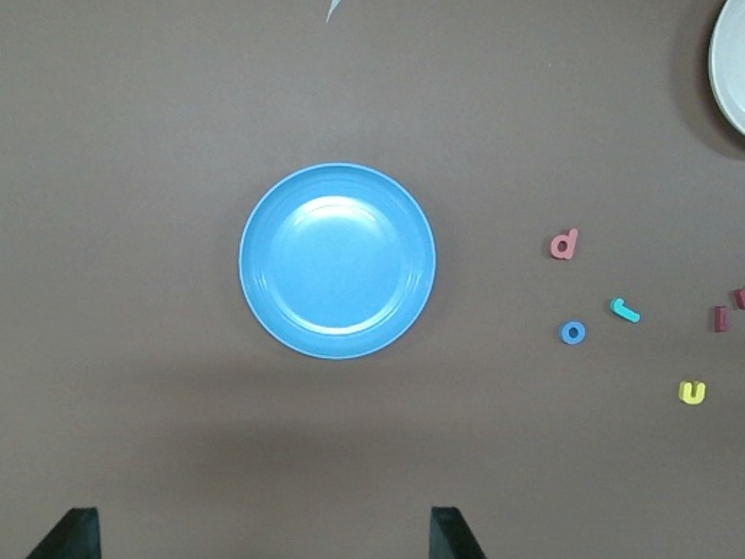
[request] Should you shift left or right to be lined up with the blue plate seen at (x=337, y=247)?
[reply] Right.
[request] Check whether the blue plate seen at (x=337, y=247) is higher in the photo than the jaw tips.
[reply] Yes.
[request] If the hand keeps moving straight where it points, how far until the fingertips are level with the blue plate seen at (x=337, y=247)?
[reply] 42.4cm.
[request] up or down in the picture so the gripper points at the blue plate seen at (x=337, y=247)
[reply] Up.
